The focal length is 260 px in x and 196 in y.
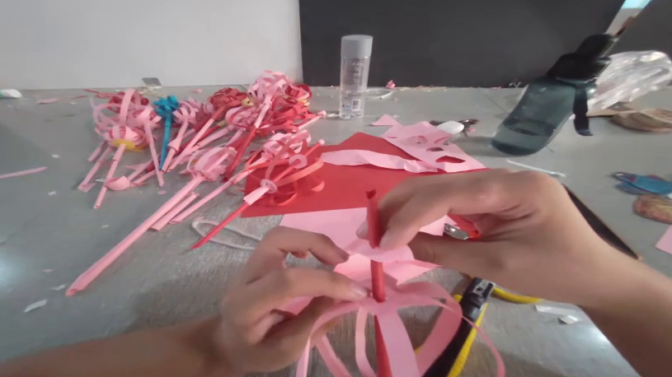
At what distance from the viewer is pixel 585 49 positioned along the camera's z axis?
35.8 centimetres

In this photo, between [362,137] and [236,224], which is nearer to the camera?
[236,224]

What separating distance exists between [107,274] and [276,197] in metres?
0.240

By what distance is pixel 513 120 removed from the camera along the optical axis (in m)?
0.459

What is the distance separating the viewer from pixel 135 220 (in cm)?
36.6

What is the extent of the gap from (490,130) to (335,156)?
0.345 meters

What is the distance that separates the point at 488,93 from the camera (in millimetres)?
724

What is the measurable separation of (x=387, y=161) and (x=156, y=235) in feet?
1.275

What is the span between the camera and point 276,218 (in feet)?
1.206

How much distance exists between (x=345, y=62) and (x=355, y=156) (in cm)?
25.6

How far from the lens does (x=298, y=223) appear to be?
0.358m

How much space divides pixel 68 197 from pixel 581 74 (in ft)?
2.684

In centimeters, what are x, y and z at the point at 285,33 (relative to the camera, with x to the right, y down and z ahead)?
(-13.8, -56.0, 70.6)

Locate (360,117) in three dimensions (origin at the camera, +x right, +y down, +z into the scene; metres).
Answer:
(0.057, -0.220, 0.616)

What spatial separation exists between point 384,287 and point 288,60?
2.691 ft

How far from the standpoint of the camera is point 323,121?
634 mm

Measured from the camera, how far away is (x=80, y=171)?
1.490ft

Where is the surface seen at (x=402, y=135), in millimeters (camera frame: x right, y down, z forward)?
(136, -145, 546)

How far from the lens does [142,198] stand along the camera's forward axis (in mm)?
403
